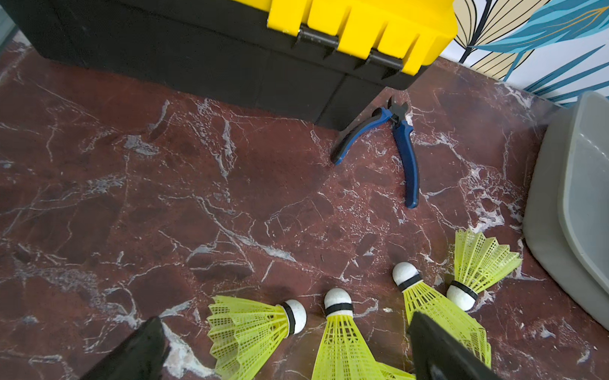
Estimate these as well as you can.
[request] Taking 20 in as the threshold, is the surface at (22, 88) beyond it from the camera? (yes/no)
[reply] No
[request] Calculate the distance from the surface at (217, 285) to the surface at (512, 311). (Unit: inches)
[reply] 13.9 in
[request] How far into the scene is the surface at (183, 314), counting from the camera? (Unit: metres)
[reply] 0.208 m
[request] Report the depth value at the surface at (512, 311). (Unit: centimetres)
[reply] 33.0 cm
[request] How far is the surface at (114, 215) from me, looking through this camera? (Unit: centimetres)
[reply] 21.1 cm
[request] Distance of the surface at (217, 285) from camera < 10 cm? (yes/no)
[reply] No
